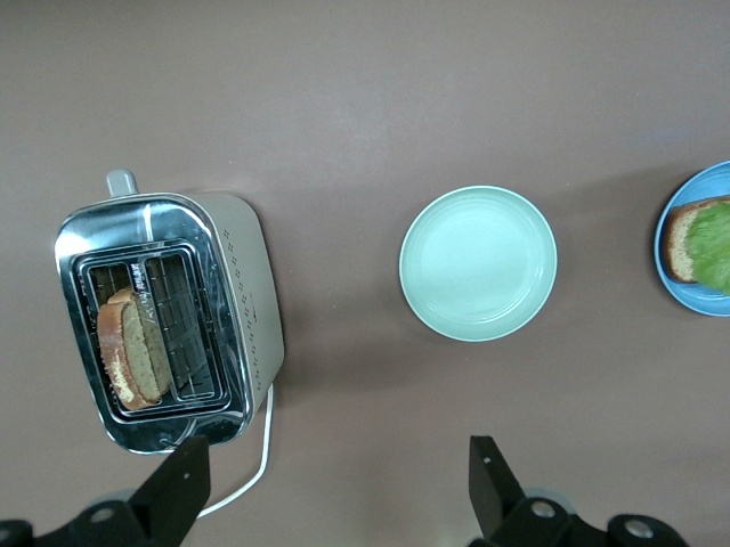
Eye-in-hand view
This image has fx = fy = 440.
The blue plate at pixel (x=477, y=253) — how wide is it in reality?
~19.9 cm
Find the distance between the toaster at pixel (x=188, y=251) and the bread slice at pixel (x=675, y=251).
~56.8 cm
How much distance separates the camera from the toaster?
~39.3 cm
